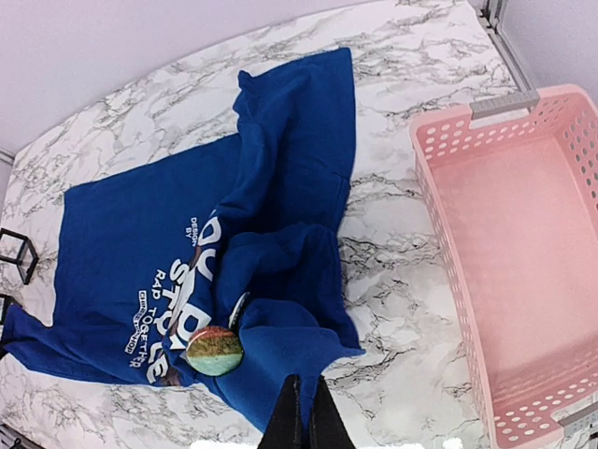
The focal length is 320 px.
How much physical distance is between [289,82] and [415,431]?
1.416ft

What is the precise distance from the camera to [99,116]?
522mm

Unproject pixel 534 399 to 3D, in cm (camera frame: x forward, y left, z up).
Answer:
(21.5, -22.5, -16.9)

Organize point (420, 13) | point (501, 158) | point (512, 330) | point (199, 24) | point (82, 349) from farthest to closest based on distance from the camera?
point (199, 24) → point (420, 13) → point (82, 349) → point (501, 158) → point (512, 330)

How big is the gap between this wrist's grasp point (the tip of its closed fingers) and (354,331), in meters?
0.21

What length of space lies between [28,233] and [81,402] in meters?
0.38

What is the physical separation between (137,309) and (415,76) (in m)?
0.47

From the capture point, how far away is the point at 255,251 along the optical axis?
10.83 inches

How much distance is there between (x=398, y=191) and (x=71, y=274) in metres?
0.51

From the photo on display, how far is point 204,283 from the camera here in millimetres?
254

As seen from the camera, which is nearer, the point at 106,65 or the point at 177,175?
the point at 177,175

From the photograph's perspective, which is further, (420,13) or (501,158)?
(420,13)

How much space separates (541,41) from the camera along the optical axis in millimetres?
315

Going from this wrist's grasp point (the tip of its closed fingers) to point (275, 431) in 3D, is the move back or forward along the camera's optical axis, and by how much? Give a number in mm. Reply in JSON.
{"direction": "back", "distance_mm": 31}

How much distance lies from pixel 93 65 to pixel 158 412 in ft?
1.93

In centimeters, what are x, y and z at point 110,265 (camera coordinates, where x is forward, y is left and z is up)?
(40.5, 27.6, -6.1)

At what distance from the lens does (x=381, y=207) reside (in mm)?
327

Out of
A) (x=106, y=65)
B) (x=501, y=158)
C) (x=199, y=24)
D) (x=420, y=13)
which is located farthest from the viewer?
(x=106, y=65)

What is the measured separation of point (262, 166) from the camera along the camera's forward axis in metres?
0.33

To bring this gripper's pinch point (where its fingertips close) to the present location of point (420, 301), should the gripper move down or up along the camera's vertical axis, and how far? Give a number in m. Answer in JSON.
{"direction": "down", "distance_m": 0.024}

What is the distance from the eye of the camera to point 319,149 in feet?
1.18

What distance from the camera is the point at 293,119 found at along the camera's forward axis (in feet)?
1.23

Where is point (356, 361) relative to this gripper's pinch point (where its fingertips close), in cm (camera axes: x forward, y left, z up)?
(19.9, -5.4, -8.4)

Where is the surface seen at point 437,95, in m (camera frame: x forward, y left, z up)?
(0.343, -0.167, 0.155)

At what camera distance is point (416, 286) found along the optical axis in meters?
0.30

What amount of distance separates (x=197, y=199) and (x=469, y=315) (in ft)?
1.08

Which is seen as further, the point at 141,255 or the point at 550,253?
the point at 141,255
